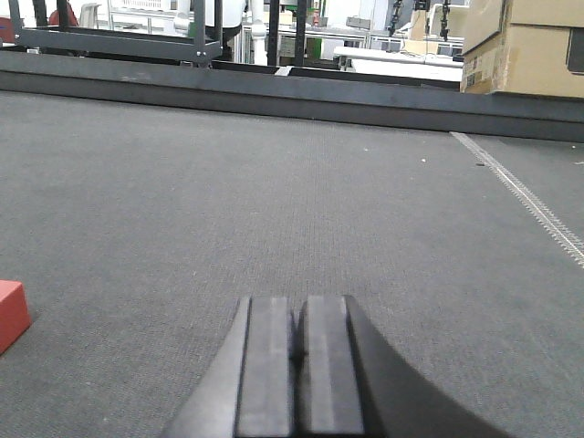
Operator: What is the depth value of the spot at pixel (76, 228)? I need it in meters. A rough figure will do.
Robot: 0.44 meters
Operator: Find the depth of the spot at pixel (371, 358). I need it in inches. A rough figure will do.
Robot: 3 inches
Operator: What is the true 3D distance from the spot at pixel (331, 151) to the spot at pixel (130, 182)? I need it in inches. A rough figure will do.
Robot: 13 inches
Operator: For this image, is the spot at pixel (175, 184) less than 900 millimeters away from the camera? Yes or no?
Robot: yes
